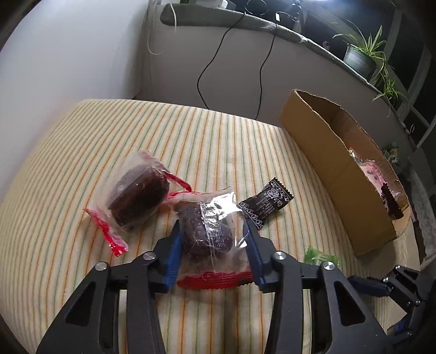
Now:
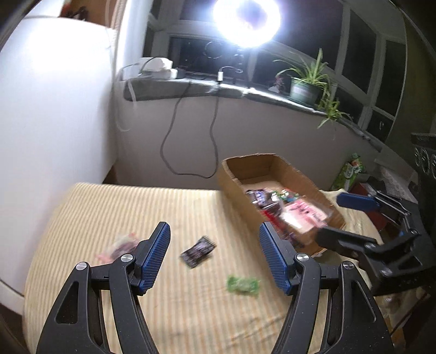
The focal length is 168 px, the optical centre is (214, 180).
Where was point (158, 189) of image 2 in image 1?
[200, 109]
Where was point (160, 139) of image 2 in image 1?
[198, 70]
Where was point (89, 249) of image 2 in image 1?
[77, 182]
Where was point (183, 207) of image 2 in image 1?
[239, 135]
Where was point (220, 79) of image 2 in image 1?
[277, 19]
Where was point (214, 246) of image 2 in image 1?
[290, 196]
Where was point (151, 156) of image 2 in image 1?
[183, 89]
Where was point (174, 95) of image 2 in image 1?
[223, 24]
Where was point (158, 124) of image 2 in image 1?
[199, 52]
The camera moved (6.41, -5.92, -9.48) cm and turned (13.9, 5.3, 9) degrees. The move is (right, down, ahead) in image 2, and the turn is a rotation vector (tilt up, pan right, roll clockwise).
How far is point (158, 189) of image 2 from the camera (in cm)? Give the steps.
Match in image 1: (200, 109)
Lens distortion: too large to triangulate
Depth by eye: about 33.3 cm
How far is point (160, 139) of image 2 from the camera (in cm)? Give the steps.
Match in image 1: (198, 70)
Lens distortion: too large to triangulate
Depth by eye: about 58.2 cm
